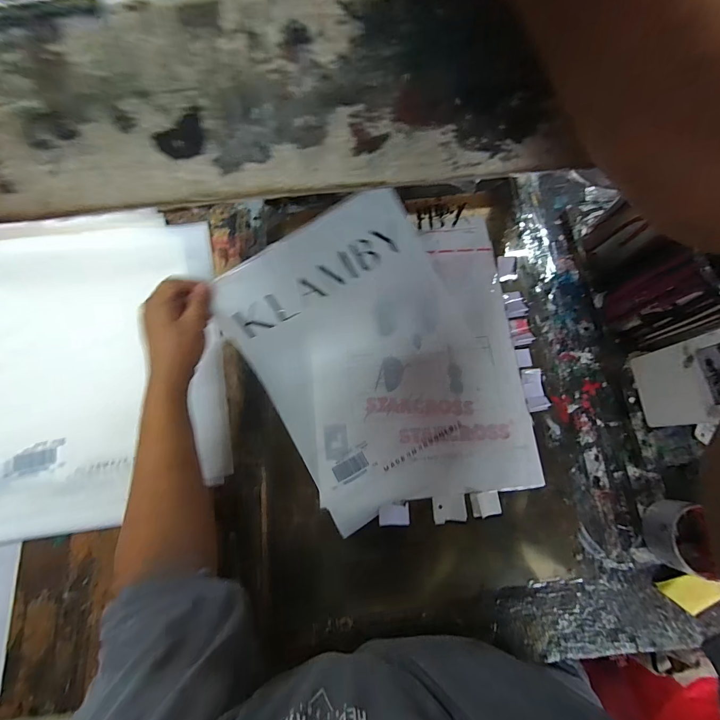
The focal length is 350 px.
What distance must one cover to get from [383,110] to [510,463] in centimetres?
47.9

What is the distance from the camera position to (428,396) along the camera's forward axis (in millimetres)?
491

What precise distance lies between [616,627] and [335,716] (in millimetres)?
382

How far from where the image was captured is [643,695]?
56.0 cm

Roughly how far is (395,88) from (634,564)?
0.588 m

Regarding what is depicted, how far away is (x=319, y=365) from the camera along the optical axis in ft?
1.617

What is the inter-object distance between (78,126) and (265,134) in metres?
0.038

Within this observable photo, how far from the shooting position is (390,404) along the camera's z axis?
487mm

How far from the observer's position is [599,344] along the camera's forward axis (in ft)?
1.649

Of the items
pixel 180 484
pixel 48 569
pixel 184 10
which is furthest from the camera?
pixel 48 569

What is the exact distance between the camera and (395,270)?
498 mm

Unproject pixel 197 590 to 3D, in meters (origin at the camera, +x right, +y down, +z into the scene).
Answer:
(-0.149, 0.212, 0.318)

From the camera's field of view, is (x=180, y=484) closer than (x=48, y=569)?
Yes

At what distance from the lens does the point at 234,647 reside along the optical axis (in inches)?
11.16

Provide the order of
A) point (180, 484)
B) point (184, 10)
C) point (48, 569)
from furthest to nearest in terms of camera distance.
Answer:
point (48, 569) > point (180, 484) > point (184, 10)

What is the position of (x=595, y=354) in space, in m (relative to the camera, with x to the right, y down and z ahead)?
(0.340, -0.008, 0.500)

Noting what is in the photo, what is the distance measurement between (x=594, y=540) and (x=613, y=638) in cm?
10.9

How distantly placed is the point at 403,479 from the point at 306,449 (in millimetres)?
138

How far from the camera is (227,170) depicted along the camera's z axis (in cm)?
7.8

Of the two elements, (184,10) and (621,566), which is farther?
(621,566)

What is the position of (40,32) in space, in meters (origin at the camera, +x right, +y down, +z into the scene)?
(-0.060, -0.062, 0.065)

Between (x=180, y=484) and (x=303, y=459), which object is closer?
(x=180, y=484)

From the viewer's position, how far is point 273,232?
566mm
